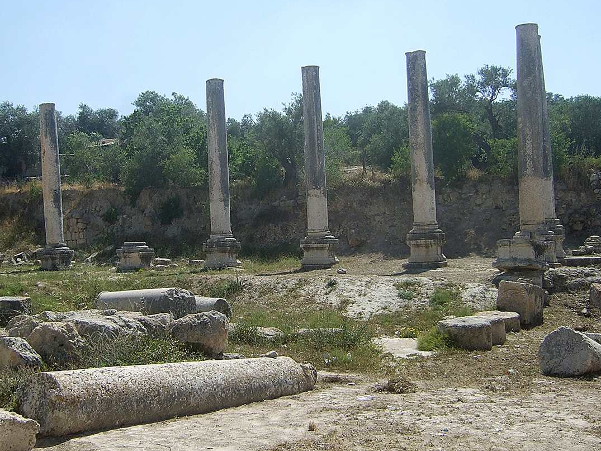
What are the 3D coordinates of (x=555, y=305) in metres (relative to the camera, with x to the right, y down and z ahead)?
(5.23, 1.63, 12.99)

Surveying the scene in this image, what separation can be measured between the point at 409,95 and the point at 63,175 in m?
30.5

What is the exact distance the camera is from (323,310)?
45.8ft

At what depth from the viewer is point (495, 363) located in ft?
28.0

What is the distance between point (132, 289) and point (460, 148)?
56.6ft

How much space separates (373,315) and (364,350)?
3941mm

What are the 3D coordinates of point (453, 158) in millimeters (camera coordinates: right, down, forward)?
(6817, -3008, 28361)

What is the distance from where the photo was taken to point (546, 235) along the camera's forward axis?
15695mm

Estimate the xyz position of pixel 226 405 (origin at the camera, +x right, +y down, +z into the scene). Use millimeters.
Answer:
(-765, 1850, 6525)

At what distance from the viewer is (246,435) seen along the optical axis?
545 centimetres

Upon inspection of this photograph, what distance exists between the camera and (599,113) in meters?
32.6

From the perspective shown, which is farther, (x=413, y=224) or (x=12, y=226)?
(x=12, y=226)

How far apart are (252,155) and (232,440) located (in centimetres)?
2780

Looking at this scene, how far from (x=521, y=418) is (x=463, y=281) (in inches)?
355

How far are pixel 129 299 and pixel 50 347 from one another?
14.0 ft

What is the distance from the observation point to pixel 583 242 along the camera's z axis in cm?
2520

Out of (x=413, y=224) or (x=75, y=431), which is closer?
(x=75, y=431)

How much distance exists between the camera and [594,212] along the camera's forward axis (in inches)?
1019

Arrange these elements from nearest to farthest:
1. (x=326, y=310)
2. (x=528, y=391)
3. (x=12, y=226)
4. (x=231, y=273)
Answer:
(x=528, y=391)
(x=326, y=310)
(x=231, y=273)
(x=12, y=226)

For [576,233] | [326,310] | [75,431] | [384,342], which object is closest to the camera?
[75,431]

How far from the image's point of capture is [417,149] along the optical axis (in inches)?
761

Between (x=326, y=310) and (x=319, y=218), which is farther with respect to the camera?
(x=319, y=218)

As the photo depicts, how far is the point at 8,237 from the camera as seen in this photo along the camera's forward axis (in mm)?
33322
